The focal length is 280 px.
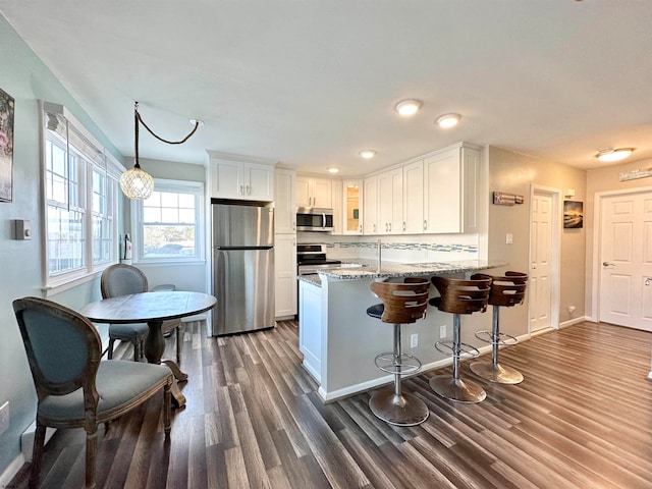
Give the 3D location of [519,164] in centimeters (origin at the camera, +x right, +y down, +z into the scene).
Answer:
(240, -99, 348)

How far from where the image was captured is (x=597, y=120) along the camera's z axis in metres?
2.50

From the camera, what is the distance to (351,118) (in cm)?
250

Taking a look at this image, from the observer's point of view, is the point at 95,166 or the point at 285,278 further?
the point at 285,278

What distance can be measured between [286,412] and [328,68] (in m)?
2.39

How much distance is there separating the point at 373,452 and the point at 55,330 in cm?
182

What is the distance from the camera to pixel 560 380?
101 inches

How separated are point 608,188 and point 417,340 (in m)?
3.93

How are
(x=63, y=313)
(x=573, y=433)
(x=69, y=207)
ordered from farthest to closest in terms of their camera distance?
(x=69, y=207) > (x=573, y=433) > (x=63, y=313)

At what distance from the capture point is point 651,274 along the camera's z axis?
3746 millimetres

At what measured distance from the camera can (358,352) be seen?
2396 millimetres

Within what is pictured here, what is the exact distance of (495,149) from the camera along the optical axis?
10.7 ft

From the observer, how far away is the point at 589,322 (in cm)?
426

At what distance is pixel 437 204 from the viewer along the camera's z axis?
11.3 ft

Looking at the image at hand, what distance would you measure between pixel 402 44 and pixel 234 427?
8.48 ft

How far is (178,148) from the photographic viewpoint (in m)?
3.41

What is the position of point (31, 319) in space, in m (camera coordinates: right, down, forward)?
(-1.40, 0.35, 1.33)

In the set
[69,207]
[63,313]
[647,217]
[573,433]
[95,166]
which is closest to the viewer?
[63,313]

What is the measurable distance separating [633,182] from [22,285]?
254 inches

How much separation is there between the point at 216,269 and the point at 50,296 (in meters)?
1.79

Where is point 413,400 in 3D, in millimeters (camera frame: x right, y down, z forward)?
(686, 1232, 2207)

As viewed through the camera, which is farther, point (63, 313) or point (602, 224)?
point (602, 224)
